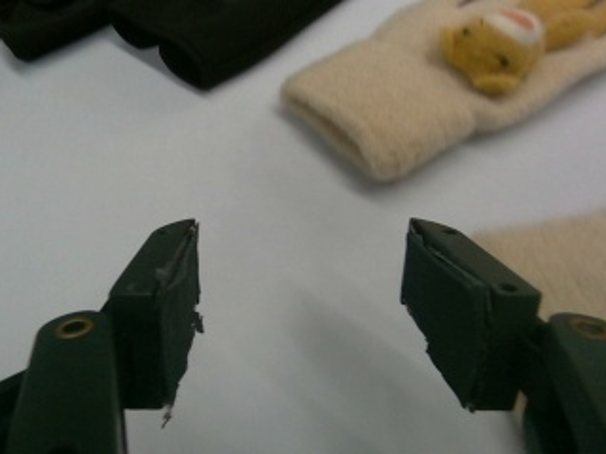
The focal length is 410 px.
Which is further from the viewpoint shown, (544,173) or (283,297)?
(544,173)

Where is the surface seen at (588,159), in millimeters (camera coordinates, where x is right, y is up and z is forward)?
(118, 28, 181)

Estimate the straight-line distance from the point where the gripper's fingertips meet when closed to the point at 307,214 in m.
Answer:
0.05

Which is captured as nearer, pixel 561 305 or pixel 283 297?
pixel 561 305

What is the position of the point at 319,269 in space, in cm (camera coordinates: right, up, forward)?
(0.6, -1.6, 15.3)

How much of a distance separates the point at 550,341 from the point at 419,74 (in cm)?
14.3

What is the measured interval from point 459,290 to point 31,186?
0.594ft

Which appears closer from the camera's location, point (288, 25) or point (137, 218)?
point (137, 218)

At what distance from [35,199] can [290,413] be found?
0.459ft

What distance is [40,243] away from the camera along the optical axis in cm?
15.8

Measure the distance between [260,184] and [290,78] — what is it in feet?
0.18

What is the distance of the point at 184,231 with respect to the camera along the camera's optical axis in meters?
0.09

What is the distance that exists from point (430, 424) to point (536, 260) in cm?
5.9

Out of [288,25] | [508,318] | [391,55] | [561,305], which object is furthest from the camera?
[288,25]

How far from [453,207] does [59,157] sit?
0.574 feet

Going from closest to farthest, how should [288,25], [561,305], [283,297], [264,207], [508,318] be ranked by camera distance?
[508,318]
[561,305]
[283,297]
[264,207]
[288,25]

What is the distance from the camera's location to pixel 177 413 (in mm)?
126

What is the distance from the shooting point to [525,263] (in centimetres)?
13.0

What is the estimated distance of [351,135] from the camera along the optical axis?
0.17 meters

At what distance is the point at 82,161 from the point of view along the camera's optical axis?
0.18 metres

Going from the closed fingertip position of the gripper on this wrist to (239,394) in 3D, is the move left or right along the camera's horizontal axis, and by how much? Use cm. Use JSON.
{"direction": "left", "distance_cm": 1.9}

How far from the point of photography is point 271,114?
19.6 centimetres

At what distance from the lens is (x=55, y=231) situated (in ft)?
0.53

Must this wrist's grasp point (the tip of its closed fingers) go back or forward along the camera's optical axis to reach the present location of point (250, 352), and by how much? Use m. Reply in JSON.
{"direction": "forward", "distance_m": 0.024}

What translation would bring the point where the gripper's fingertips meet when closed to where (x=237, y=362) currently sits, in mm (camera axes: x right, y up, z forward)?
(-20, -38, 22)

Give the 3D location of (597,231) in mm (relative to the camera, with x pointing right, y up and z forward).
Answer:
(92, -1, 138)

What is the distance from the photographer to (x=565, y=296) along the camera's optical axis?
4.92 inches
